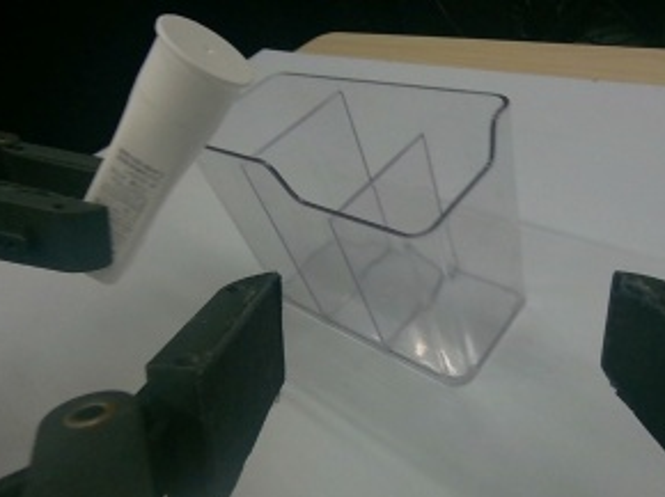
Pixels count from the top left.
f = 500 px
The container near (464, 230) measures 130 millimeters across.
Looking through the camera, the container near (464, 230) is about 166 millimeters away.
